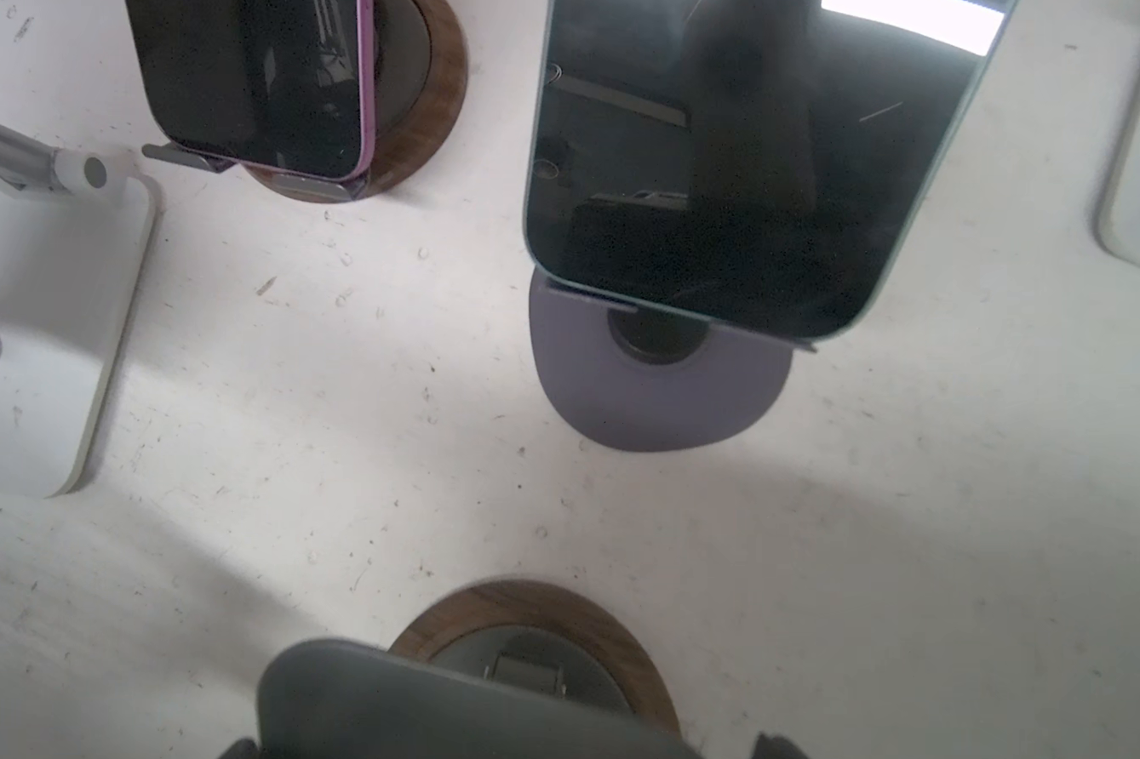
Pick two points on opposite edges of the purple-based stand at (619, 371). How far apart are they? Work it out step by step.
True size ≈ 7.6 cm
Edges: (533, 346), (764, 413)
Size in the image = √((764 - 533)² + (413 - 346)²) = 241 px
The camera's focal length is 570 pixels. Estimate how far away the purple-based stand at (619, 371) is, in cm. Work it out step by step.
Depth = focal length × true size / size in the image = 570 × 7.6 / 241 = 18.0 cm
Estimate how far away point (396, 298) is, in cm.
19.8
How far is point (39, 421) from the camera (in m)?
0.193
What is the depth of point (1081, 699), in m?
0.157
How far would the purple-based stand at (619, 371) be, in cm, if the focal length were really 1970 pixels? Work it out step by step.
Depth = focal length × true size / size in the image = 1970 × 7.6 / 241 = 62.1 cm
